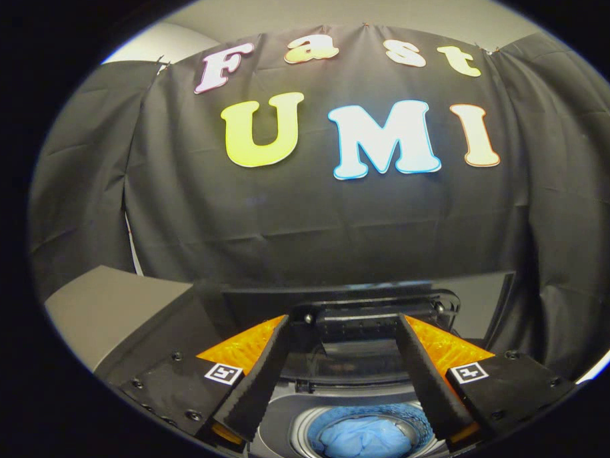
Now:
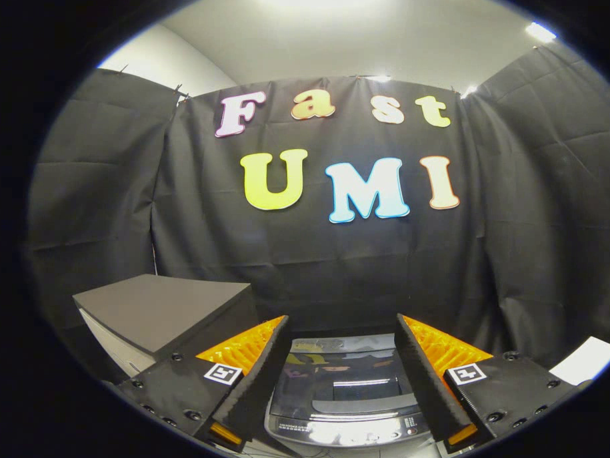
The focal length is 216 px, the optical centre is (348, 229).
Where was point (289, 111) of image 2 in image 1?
[282, 57]
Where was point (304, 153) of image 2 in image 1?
[299, 96]
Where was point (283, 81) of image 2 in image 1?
[275, 31]
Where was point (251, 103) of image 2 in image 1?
[236, 55]
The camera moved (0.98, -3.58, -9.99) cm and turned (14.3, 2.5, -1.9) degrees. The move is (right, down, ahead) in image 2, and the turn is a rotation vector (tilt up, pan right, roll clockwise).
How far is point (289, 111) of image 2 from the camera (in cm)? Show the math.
In image 1: (282, 57)
Lens distortion: too large to triangulate
Estimated depth ≈ 83.0 cm
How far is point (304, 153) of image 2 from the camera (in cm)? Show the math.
In image 1: (299, 96)
Lens distortion: too large to triangulate
Estimated depth ≈ 82.8 cm
